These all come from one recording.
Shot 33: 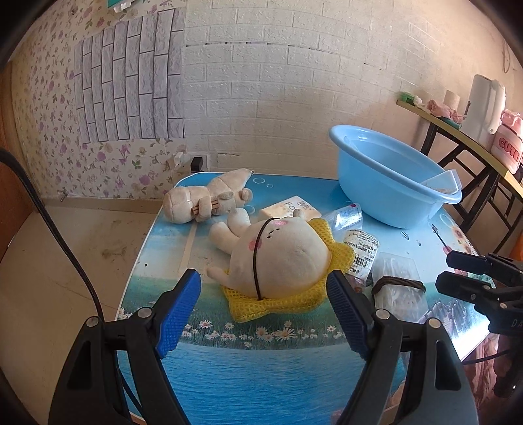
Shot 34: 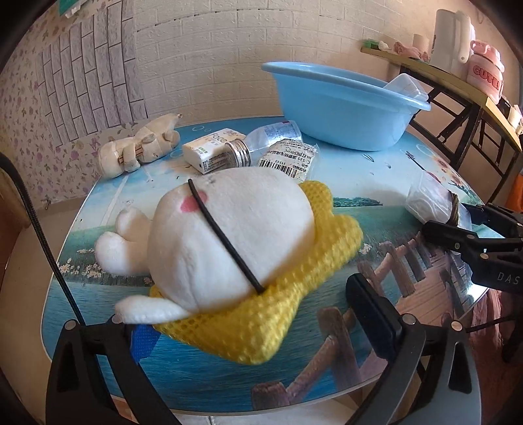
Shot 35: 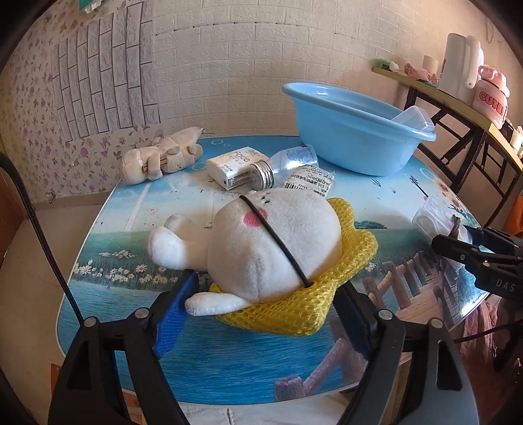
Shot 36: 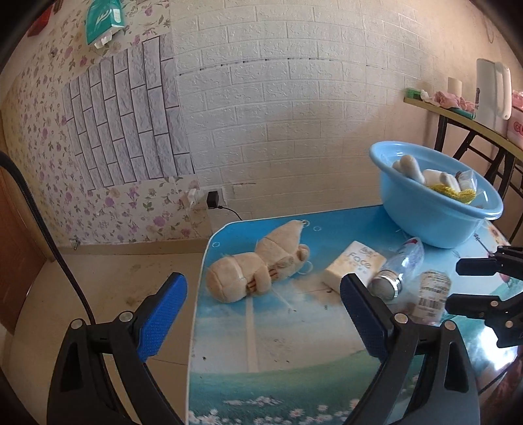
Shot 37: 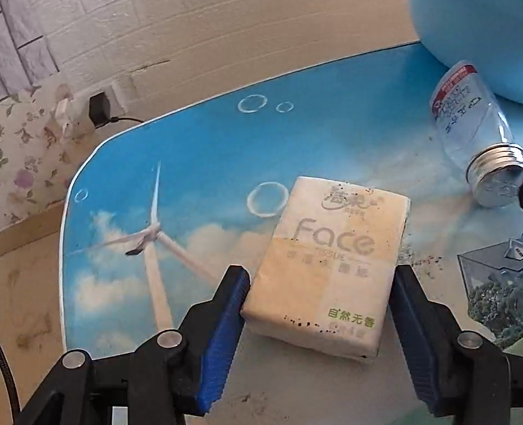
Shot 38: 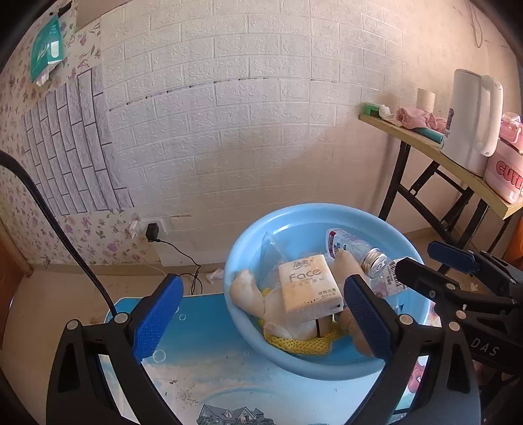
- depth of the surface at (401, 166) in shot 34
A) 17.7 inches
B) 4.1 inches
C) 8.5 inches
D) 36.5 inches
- C)
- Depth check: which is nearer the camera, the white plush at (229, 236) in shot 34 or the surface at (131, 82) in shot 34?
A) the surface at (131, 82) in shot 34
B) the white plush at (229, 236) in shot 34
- B)
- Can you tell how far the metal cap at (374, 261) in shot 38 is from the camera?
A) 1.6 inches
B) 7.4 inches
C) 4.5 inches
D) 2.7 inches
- B)
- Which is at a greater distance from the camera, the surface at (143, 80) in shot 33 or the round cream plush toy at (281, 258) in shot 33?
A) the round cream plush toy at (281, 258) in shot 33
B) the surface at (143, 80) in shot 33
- B)
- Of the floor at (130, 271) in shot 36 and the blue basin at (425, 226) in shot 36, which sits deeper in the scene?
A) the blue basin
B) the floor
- B)
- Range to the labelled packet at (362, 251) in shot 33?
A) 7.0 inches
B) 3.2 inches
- A)
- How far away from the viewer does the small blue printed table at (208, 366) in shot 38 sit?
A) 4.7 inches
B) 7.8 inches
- B)
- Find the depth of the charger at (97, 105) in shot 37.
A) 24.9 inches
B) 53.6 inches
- A)
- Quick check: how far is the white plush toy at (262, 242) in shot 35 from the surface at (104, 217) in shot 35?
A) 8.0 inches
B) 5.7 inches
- A)
